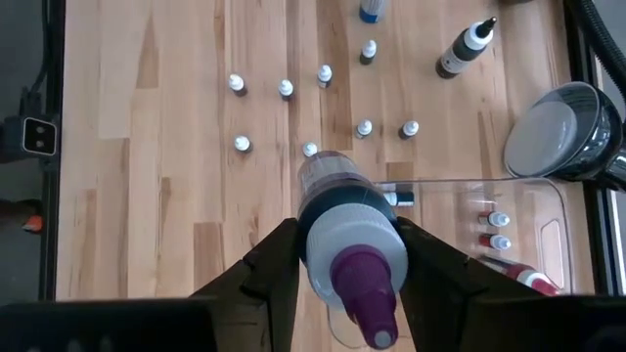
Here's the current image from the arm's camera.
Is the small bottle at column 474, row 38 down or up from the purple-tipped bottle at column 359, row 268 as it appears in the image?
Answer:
up
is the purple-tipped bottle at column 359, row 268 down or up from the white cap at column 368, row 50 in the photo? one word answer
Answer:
down
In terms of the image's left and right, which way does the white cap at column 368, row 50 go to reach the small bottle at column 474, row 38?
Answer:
right
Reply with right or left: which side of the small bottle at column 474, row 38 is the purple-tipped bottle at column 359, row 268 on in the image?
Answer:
left
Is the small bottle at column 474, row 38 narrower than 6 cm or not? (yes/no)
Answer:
yes
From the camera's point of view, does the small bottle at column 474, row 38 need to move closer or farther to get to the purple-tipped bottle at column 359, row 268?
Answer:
closer
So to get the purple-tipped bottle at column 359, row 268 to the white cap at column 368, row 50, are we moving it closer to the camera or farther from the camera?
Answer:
farther
